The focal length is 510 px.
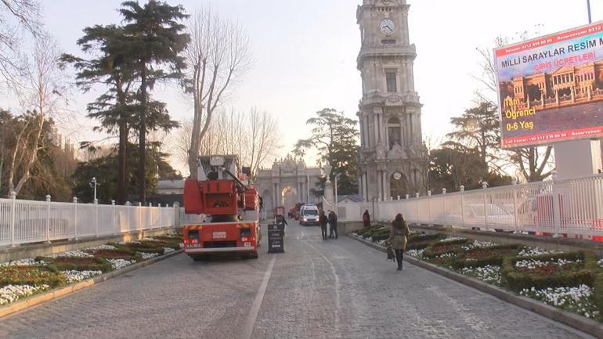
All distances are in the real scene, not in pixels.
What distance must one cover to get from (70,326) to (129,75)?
2742cm

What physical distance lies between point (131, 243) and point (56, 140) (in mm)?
40968

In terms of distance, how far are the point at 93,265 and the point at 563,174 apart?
14.3 metres

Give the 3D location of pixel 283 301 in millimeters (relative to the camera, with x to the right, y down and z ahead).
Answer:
(-342, 2458, 9461)

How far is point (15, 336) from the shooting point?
7.18 meters

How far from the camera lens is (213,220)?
18.7m

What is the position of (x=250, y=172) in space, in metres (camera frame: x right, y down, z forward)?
(-2.26, 0.14, 22.47)

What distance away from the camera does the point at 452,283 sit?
11562 mm

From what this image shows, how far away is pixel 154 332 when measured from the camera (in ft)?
23.5

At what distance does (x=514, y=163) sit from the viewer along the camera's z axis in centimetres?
3478

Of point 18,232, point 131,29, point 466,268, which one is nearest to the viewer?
point 466,268

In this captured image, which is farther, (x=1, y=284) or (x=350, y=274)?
(x=350, y=274)

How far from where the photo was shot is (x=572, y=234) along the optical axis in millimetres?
12164

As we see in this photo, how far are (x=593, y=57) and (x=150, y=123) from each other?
26.2 meters

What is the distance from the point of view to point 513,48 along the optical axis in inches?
679

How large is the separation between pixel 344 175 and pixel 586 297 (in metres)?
72.2

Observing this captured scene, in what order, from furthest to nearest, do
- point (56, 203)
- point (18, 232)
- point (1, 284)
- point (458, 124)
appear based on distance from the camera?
point (458, 124)
point (56, 203)
point (18, 232)
point (1, 284)

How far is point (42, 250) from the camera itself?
15727 mm

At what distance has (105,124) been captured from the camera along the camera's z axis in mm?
33250

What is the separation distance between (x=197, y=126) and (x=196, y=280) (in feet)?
75.2

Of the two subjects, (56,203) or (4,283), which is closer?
(4,283)

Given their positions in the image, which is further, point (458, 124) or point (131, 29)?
point (458, 124)

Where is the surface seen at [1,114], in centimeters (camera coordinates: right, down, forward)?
(-2262, -414, 3847)
